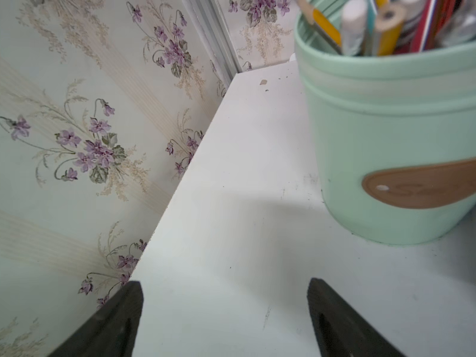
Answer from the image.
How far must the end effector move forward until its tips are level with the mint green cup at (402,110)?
0.5 in.
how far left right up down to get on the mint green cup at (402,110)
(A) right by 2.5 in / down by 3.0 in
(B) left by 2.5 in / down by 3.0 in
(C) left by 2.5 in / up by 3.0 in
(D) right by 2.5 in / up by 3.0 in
D
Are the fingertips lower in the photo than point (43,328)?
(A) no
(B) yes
A
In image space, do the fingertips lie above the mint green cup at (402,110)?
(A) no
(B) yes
A
